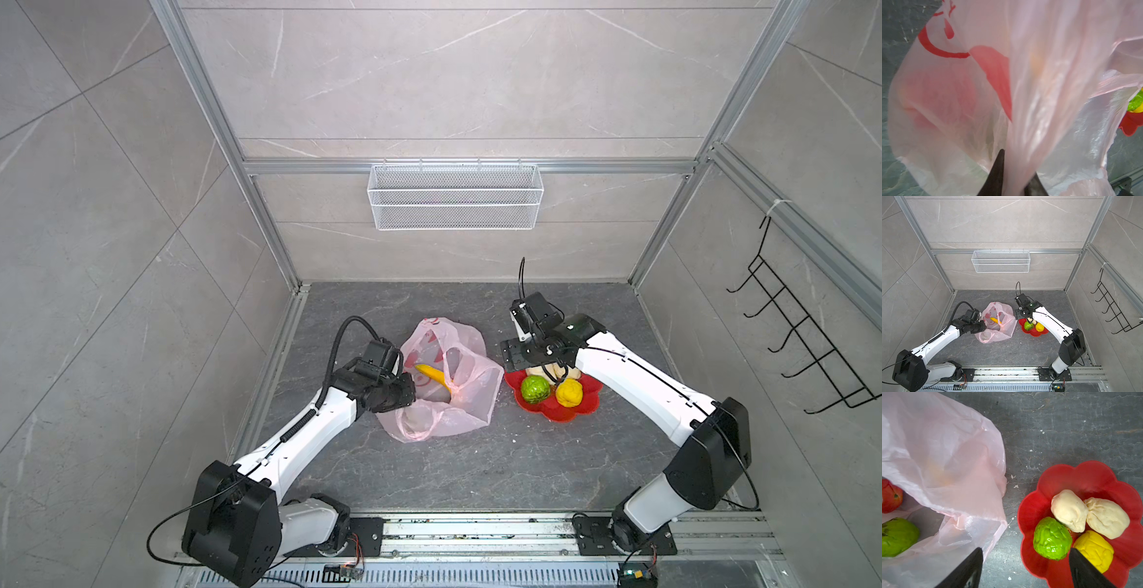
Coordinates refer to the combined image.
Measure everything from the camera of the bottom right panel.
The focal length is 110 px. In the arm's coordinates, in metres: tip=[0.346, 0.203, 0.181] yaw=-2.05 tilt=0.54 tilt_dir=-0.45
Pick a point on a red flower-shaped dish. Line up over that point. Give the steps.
Red flower-shaped dish: pixel (1079, 473)
Spot straight below the gripper: (1026, 521)
Offset right in the picture ≈ 0.114 m
Offset up in the picture ≈ 0.092 m
Picture right, in the arm's axes = (cos(yaw), sin(yaw)) = (cos(-2.05), sin(-2.05)) = (-0.461, -0.887)
Picture up, in the arm's axes = (-sin(yaw), cos(yaw)) = (0.887, -0.461)
Move = offset right × picture right + offset up × picture up = 0.114 × (-0.461, -0.887) + 0.092 × (0.887, -0.461) = (0.029, -0.144) m
Goal = tip + move = (0.346, 0.203) + (0.029, -0.144) = (0.375, 0.059) m
Length of the move = √(0.029² + (-0.144)²) = 0.147 m
Lined up before the move (within 0.02 m)? 0.147 ≥ 0.02, so no
